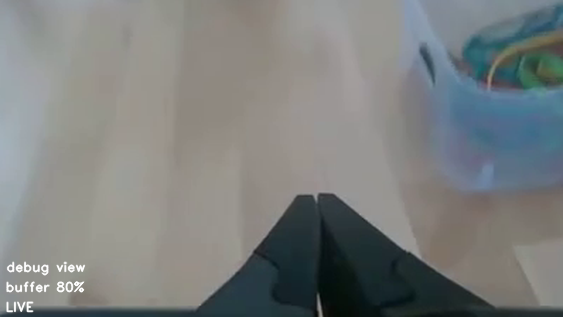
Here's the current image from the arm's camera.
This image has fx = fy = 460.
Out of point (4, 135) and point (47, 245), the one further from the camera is point (4, 135).
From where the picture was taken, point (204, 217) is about 10.6 inches away.
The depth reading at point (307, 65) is 13.9 inches.
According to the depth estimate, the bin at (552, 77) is 10.4 inches from the camera.
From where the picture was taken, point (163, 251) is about 10.1 inches away.
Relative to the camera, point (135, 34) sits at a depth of 15.8 inches.
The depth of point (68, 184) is 11.6 inches.
